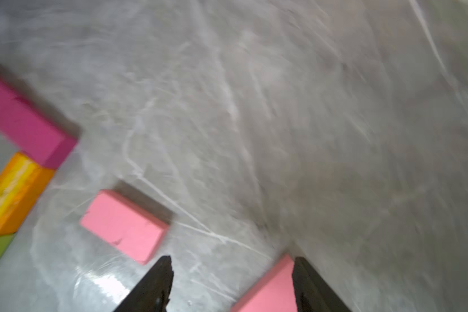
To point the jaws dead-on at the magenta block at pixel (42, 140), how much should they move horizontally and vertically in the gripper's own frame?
15.9 centimetres left / 3.1 centimetres up
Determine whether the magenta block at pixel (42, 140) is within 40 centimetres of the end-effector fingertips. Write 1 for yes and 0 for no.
1
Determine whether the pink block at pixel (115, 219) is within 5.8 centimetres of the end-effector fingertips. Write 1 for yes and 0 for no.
0
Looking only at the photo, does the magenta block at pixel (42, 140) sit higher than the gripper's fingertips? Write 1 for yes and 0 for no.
1
